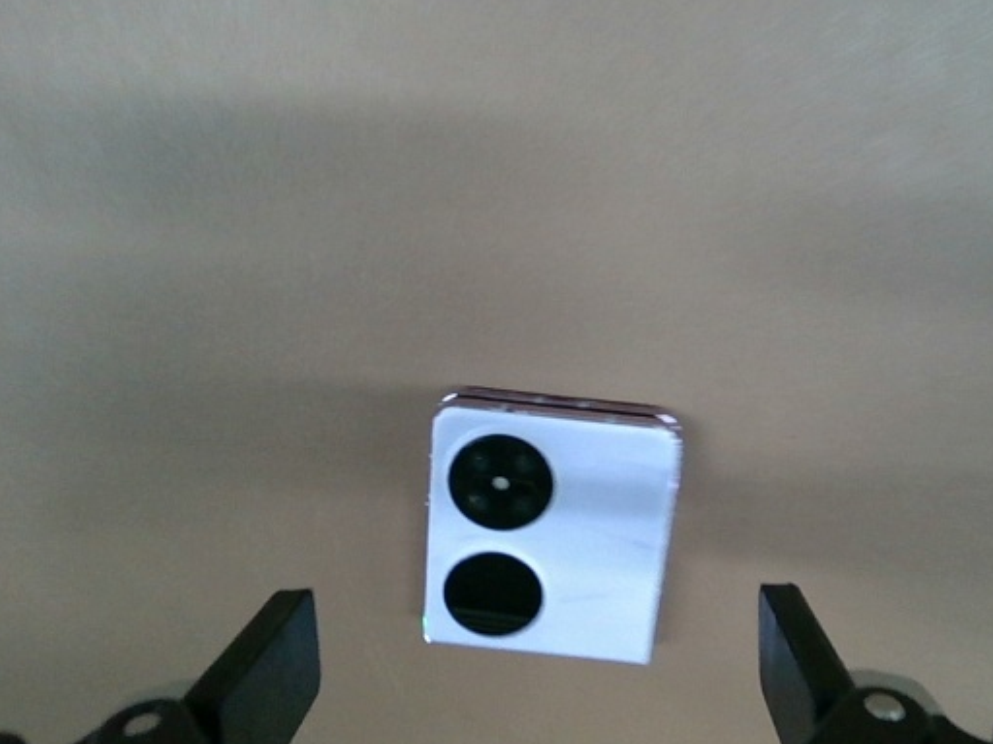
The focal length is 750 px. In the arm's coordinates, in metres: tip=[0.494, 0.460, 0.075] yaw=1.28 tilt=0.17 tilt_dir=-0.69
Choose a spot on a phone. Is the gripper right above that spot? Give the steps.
Phone: at (551, 527)
Going straight down, the gripper lands at: (561, 480)
Gap right in the image ≈ -0.003 m
Gap up in the image ≈ -0.017 m
Image right, in the arm's axes = (cos(yaw), sin(yaw)) = (cos(1.28), sin(1.28)) = (0.287, 0.958)
Image up, in the arm's axes = (-sin(yaw), cos(yaw)) = (-0.958, 0.287)
Move = gap right × image right + gap up × image up = -0.003 × (0.287, 0.958) + (-0.017) × (-0.958, 0.287) = (0.015, -0.008) m
Goal = tip + move = (0.494, 0.460) + (0.015, -0.008) = (0.509, 0.452) m
Length of the move = √(0.015² + (-0.008)²) = 0.017 m
Lined up (within 0.02 m)? 0.017 < 0.02, so yes
